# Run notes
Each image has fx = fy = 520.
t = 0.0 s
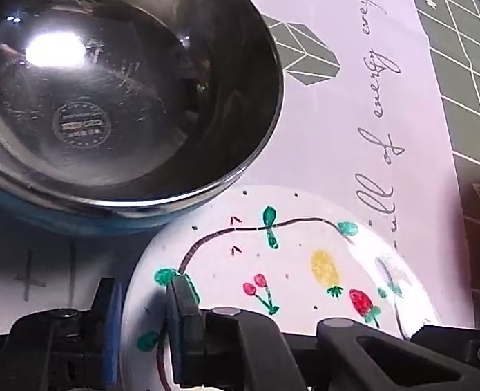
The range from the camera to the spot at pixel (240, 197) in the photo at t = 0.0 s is 20 cm.
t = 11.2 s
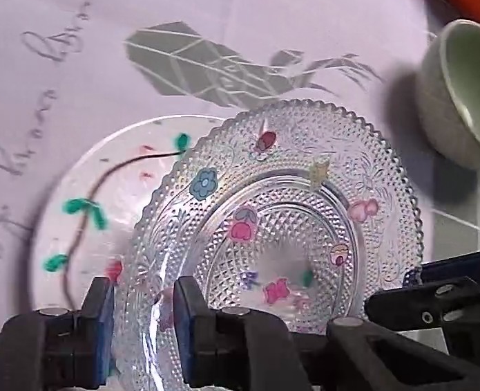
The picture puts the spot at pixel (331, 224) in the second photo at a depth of 21 cm.
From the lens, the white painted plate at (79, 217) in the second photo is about 21 cm away.
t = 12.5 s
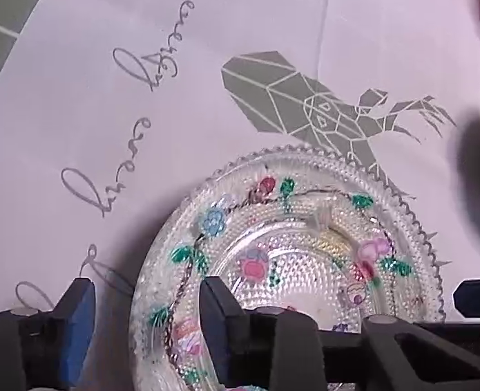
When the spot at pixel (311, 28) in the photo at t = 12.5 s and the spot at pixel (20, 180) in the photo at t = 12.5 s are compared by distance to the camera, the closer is the spot at pixel (20, 180) in the photo at t = 12.5 s.
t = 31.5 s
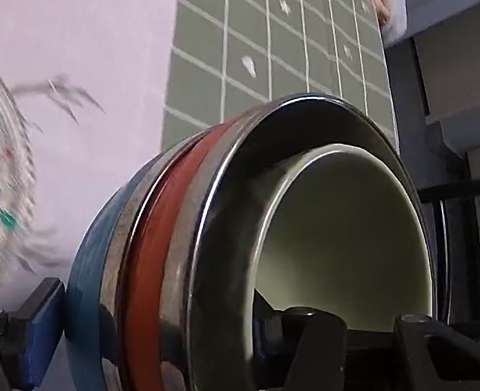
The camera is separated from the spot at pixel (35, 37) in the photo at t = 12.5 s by 21 cm.
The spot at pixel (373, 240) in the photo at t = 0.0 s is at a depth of 21 cm.
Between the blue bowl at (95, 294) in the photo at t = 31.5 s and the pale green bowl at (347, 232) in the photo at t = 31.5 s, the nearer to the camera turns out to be the blue bowl.
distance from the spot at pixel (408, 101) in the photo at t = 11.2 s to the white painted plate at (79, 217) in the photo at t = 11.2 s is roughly 23 cm
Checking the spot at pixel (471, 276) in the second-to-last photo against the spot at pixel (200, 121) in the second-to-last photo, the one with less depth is the spot at pixel (200, 121) in the second-to-last photo.
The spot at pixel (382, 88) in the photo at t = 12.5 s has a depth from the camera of 30 cm.
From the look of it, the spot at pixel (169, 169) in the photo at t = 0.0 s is 19 cm from the camera.
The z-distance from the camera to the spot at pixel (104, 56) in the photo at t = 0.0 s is 19 cm.
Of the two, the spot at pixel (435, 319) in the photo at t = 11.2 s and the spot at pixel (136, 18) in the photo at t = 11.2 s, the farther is the spot at pixel (136, 18) in the photo at t = 11.2 s.
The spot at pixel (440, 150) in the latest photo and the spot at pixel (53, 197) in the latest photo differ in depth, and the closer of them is the spot at pixel (53, 197) in the latest photo.
